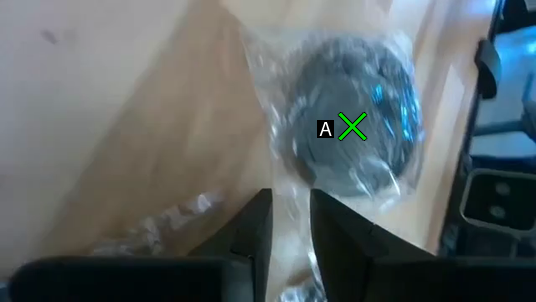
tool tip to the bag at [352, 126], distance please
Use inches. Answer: 2.0 inches
